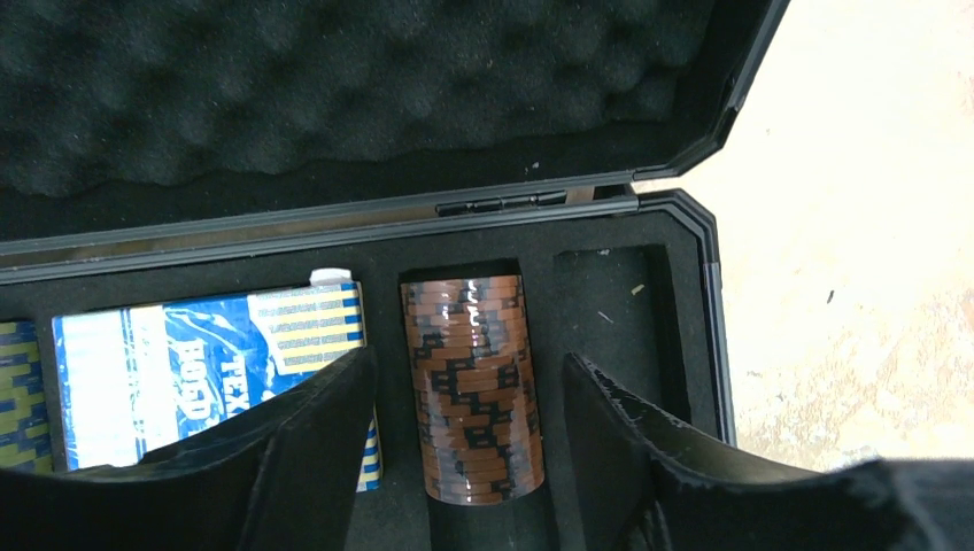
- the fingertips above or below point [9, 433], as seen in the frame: Above.
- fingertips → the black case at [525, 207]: 5.4 cm.
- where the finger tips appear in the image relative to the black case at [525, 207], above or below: Below.
